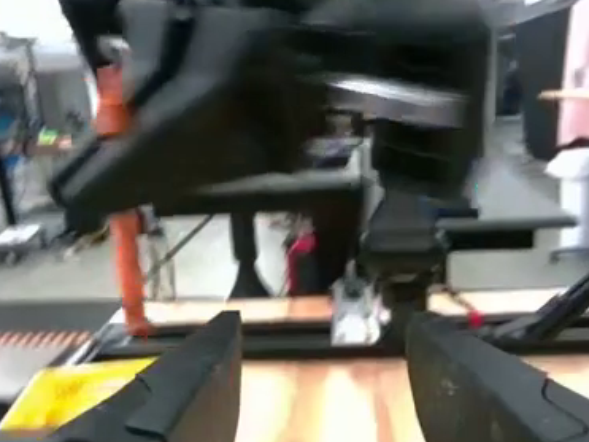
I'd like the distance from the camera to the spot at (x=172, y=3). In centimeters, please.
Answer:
19.0 centimeters.
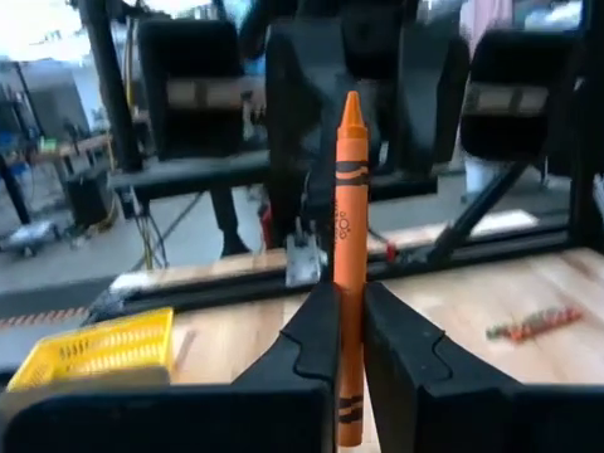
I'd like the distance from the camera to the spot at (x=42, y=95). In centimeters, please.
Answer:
450.4 centimeters.
